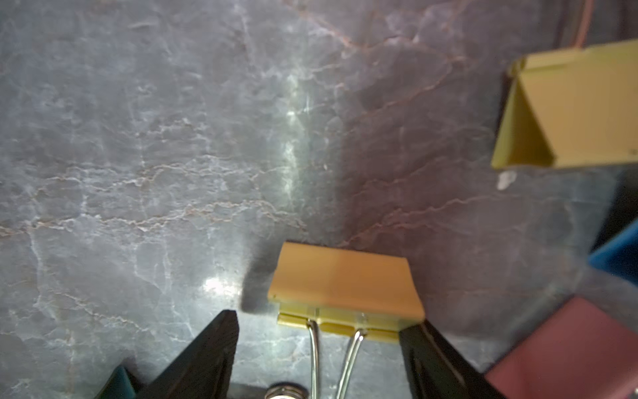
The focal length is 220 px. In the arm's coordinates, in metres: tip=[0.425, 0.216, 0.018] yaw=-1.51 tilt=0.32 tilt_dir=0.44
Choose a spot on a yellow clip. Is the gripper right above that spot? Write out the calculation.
Yellow clip: at (345, 280)
Going straight down, the gripper lands at: (316, 324)
Offset right in the picture ≈ 0.012 m
Offset up in the picture ≈ 0.024 m
Picture right, in the arm's axes = (cos(yaw), sin(yaw)) = (cos(-1.51), sin(-1.51)) = (0.061, -0.998)
Picture up, in the arm's axes = (-sin(yaw), cos(yaw)) = (0.998, 0.061)
Move = offset right × picture right + offset up × picture up = 0.012 × (0.061, -0.998) + 0.024 × (0.998, 0.061) = (0.025, -0.011) m
New position = tip + move = (0.425, 0.216) + (0.025, -0.011) = (0.450, 0.205) m
Length of the move = √(0.025² + (-0.011)²) = 0.027 m
Lined up (within 0.02 m)? 0.027 ≥ 0.02, so no
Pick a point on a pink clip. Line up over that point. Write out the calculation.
Pink clip: at (570, 352)
Going straight down, the gripper lands at: (316, 324)
Offset right in the picture ≈ 0.095 m
Offset up in the picture ≈ -0.002 m
Picture right, in the arm's axes = (cos(yaw), sin(yaw)) = (cos(-1.51), sin(-1.51)) = (0.061, -0.998)
Picture up, in the arm's axes = (-sin(yaw), cos(yaw)) = (0.998, 0.061)
Move = offset right × picture right + offset up × picture up = 0.095 × (0.061, -0.998) + (-0.002) × (0.998, 0.061) = (0.004, -0.095) m
New position = tip + move = (0.425, 0.216) + (0.004, -0.095) = (0.429, 0.121) m
Length of the move = √(0.004² + (-0.095)²) = 0.095 m
Lined up before moving (within 0.02 m)? 0.095 ≥ 0.02, so no
